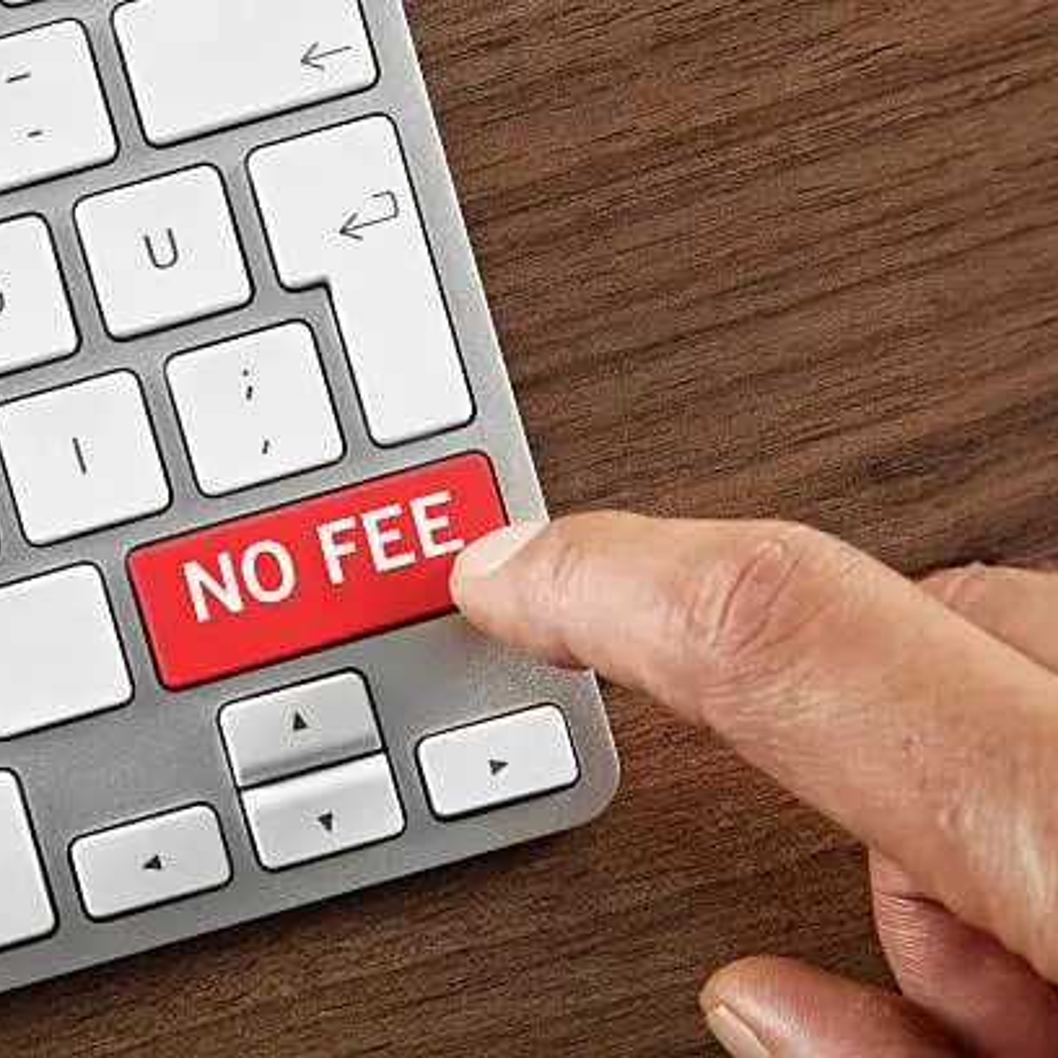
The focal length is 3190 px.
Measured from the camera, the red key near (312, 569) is 33.5 cm away.
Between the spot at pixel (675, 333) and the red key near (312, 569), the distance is 4.9 cm.
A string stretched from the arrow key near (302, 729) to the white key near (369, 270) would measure 4.9 cm.
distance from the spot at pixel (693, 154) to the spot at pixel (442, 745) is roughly 7.1 cm
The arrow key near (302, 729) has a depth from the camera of 33.6 cm.
